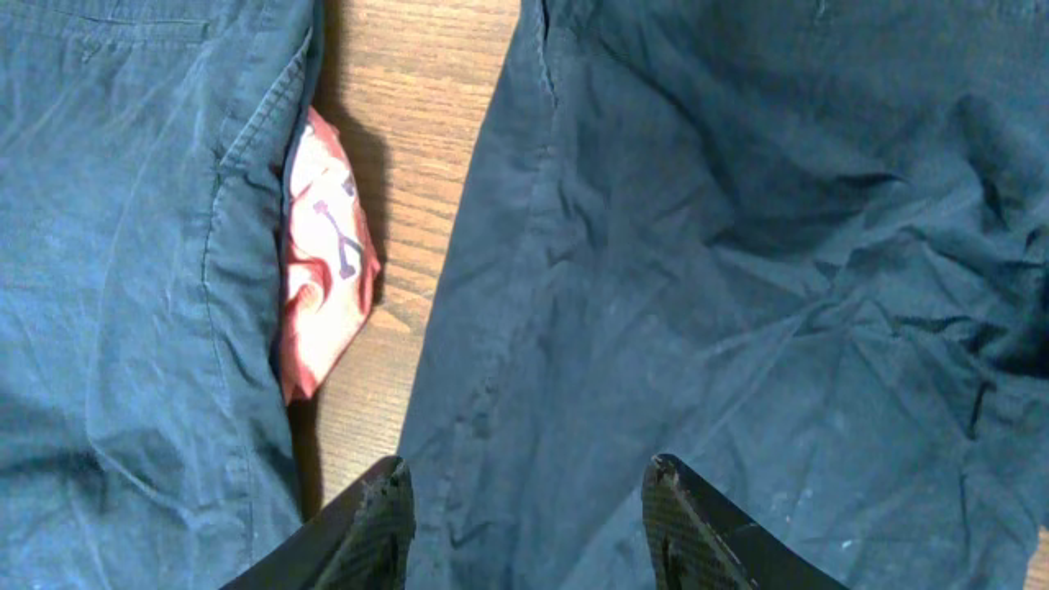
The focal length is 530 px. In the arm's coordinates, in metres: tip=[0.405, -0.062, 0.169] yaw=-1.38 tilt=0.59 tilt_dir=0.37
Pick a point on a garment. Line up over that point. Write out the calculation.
Garment: at (744, 289)
Spot straight below the gripper: (566, 404)
Gap right in the picture ≈ 0.088 m
Gap up in the picture ≈ 0.058 m
Picture right, in the arm's axes = (cos(yaw), sin(yaw)) = (cos(-1.38), sin(-1.38)) = (0.190, -0.982)
Picture up, in the arm's axes = (-sin(yaw), cos(yaw)) = (0.982, 0.190)
Move = gap right × picture right + gap up × picture up = 0.088 × (0.190, -0.982) + 0.058 × (0.982, 0.190) = (0.074, -0.075) m
Goal = tip + move = (0.405, -0.062) + (0.074, -0.075) = (0.479, -0.137) m
Length of the move = √(0.074² + (-0.075)²) = 0.105 m
Lined up already (within 0.02 m)? 0.105 ≥ 0.02, so no
